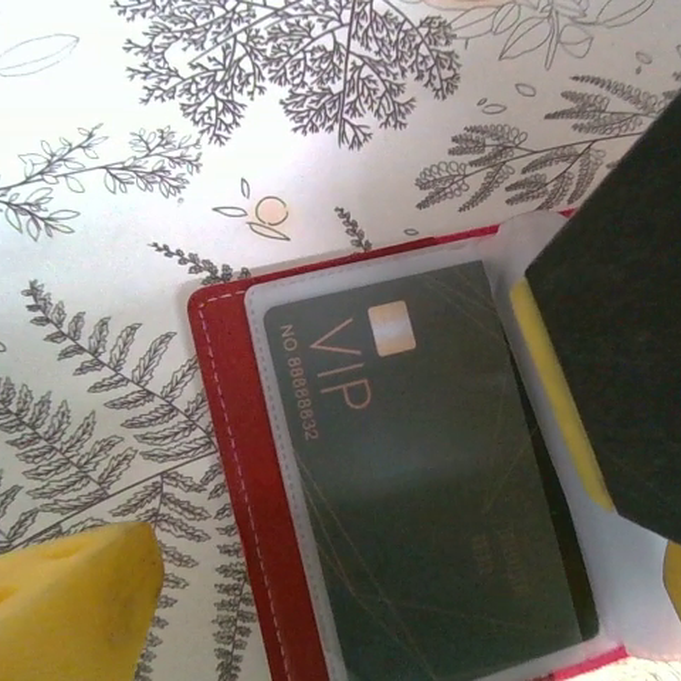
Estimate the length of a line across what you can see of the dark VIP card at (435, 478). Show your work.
True size ≈ 5.2 cm
Opposite edges: (308, 509), (545, 452)
Size in the image = sqrt((545 - 308)^2 + (509 - 452)^2) = 244 px
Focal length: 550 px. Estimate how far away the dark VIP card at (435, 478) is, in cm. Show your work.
Depth = focal length * true size / size in the image = 550 * 5.2 / 244 = 11.7 cm
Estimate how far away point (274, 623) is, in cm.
11.7
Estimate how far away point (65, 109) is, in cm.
13.0
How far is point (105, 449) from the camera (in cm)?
12.1
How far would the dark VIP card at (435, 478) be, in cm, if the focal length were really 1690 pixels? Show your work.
Depth = focal length * true size / size in the image = 1690 * 5.2 / 244 = 36.0 cm
